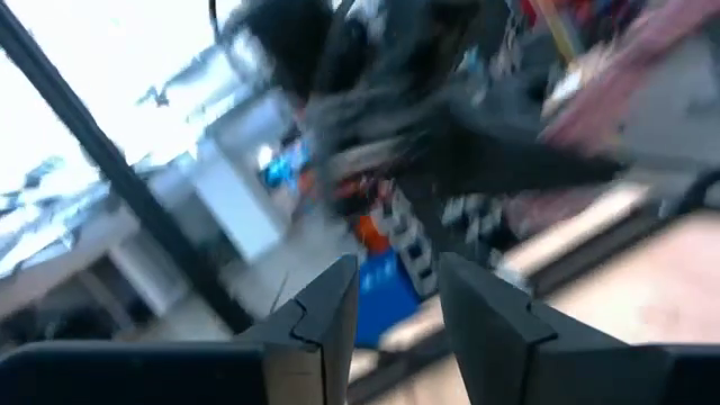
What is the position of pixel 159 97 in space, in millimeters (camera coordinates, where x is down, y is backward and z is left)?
(-1097, -3664, 2056)

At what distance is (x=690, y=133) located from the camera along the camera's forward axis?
2460mm

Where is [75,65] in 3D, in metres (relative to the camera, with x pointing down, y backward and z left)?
(-1.235, -3.182, 2.531)

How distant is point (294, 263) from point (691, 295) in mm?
4236

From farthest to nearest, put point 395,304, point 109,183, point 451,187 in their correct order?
1. point 395,304
2. point 109,183
3. point 451,187

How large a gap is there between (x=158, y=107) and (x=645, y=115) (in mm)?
4591

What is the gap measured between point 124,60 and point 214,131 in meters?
1.100

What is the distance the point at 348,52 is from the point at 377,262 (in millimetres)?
2418

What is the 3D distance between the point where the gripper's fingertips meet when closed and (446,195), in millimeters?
92

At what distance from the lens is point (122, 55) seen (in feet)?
10.821

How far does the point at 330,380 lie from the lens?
0.063 m

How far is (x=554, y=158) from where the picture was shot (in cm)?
15.8

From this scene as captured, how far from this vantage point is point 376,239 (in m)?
2.794

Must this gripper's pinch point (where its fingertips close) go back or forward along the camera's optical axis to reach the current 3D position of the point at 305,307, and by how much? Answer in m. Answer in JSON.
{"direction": "back", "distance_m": 0.039}

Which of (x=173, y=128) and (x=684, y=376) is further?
(x=173, y=128)

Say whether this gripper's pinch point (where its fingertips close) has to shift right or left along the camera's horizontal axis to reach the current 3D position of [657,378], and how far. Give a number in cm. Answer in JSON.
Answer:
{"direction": "right", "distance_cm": 1.9}

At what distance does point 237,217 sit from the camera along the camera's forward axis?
14.696ft

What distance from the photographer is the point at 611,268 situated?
587mm

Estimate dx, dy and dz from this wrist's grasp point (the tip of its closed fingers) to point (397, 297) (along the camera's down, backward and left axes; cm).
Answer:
(54.8, -211.4, -21.2)

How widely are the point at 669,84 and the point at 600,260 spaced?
384.5 cm

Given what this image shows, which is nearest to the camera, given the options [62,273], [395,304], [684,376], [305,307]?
[684,376]

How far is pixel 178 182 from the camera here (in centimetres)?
425.5

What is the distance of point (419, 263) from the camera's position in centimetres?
240.9

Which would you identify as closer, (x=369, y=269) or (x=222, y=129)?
(x=369, y=269)

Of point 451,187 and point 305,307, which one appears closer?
point 305,307

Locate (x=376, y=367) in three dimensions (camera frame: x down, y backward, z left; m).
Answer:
(0.309, -0.688, -0.029)

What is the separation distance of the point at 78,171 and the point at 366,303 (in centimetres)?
291.9
